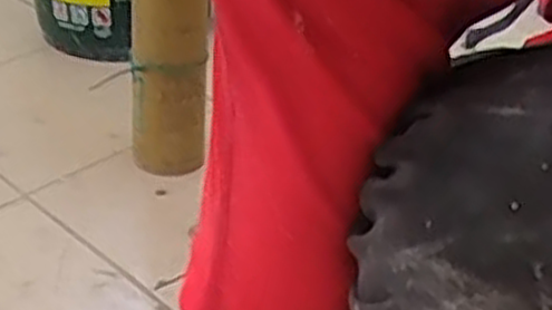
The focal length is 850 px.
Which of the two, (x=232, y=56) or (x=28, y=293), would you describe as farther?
(x=28, y=293)

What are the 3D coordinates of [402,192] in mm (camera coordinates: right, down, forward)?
(36, 11, 253)

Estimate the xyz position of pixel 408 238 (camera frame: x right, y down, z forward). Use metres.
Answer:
(0.037, 0.024, 0.245)

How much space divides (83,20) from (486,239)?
102.5cm

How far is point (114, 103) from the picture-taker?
1082 millimetres

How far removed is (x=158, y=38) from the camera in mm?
887

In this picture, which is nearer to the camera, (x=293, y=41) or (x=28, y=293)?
(x=293, y=41)

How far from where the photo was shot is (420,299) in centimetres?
24.0

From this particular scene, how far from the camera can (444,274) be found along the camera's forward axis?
233 mm

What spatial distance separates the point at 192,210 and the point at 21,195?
0.200m

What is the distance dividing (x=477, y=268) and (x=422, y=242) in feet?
0.060

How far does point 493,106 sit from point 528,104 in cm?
1.2

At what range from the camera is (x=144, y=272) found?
0.820 metres

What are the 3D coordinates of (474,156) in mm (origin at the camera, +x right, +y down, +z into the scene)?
(53, 1, 242)

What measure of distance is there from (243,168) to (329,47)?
2.13 inches

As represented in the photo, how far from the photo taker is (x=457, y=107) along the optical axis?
0.266 m

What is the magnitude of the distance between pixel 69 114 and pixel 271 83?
2.767 feet

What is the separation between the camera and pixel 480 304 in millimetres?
229

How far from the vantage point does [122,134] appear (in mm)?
1070

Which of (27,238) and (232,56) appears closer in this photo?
(232,56)

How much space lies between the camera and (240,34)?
0.288m
